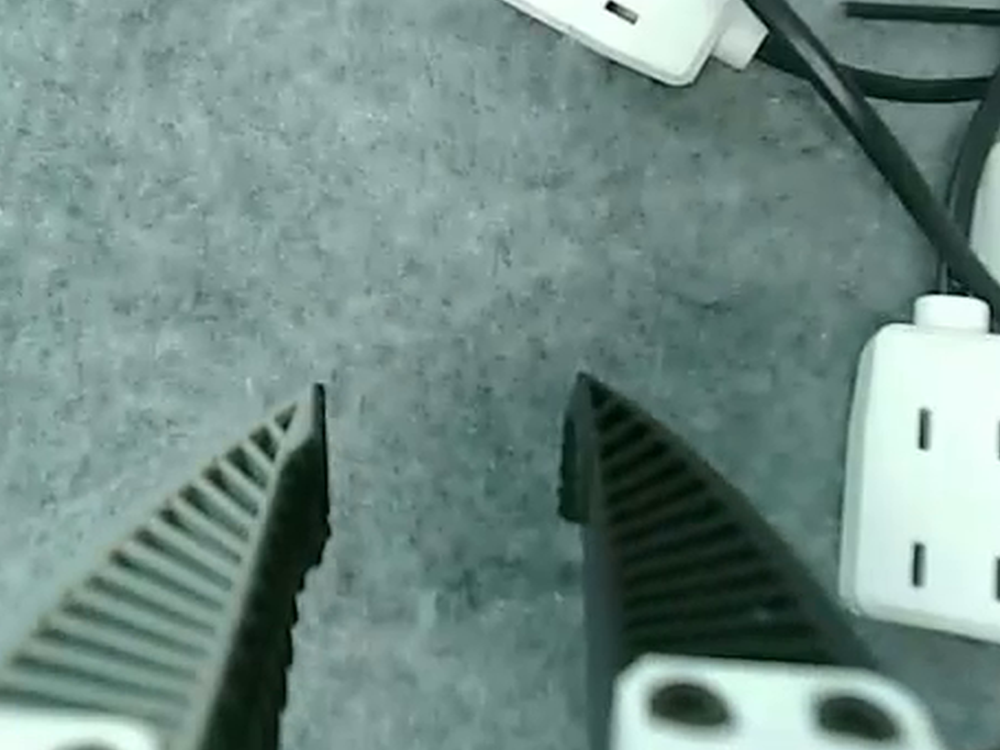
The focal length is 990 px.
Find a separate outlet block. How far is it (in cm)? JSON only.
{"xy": [952, 504], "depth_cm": 15.9}
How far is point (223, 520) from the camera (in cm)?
9.8
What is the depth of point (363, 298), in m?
0.190
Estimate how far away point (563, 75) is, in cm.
20.4
